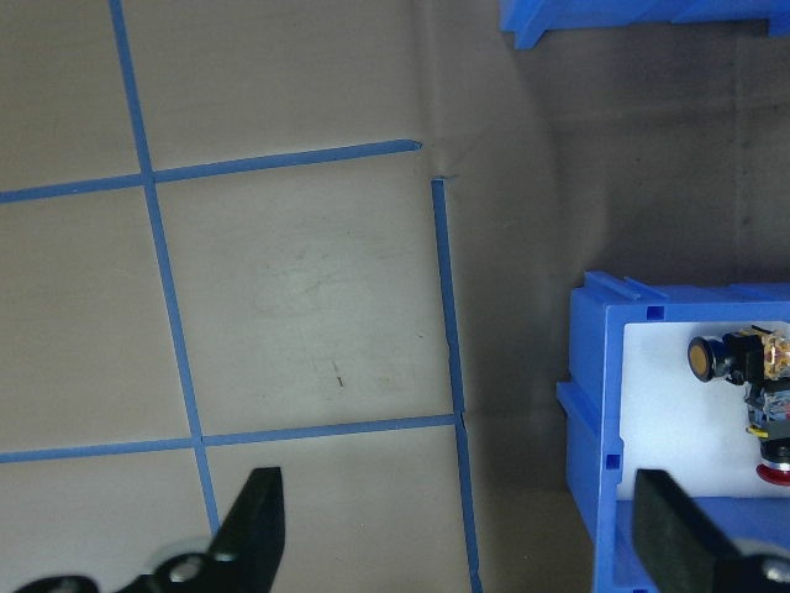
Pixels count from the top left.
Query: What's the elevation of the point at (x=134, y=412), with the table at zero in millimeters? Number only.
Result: 0
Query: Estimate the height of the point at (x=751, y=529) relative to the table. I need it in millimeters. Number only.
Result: 77
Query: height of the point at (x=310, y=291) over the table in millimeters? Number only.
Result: 0
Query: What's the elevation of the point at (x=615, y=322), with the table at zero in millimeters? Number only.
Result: 138
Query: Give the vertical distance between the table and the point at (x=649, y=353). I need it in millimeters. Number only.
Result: 26
